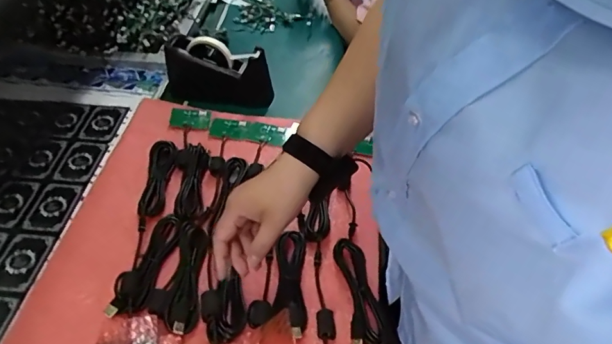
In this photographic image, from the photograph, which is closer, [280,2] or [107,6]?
[107,6]

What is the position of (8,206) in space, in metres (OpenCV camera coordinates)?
(-0.435, 0.050, 0.622)

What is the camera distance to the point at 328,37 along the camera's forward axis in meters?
1.041

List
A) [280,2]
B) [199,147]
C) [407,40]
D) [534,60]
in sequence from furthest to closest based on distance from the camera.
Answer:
1. [280,2]
2. [199,147]
3. [407,40]
4. [534,60]

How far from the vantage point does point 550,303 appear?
0.618 feet

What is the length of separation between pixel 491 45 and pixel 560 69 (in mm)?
40

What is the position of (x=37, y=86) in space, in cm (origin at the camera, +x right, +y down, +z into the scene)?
(-50.8, -16.1, 80.6)

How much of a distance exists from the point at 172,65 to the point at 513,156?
0.759 m

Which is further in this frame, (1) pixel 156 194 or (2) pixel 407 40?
(1) pixel 156 194

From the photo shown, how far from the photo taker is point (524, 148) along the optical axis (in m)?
0.188

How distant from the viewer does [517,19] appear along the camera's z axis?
8.00 inches

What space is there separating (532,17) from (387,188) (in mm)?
176

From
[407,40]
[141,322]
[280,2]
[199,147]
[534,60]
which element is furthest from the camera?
[280,2]

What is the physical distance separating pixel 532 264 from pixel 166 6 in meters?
1.014

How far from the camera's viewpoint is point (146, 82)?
2.818ft

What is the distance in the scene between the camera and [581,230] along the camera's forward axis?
168 millimetres

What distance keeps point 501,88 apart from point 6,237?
2.127 feet

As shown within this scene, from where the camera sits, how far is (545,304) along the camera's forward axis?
0.192m

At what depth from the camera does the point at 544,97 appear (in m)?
0.186

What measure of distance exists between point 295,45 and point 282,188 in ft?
2.071

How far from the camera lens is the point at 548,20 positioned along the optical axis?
0.628ft

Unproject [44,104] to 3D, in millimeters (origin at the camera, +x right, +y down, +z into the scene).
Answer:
(-471, -122, 767)
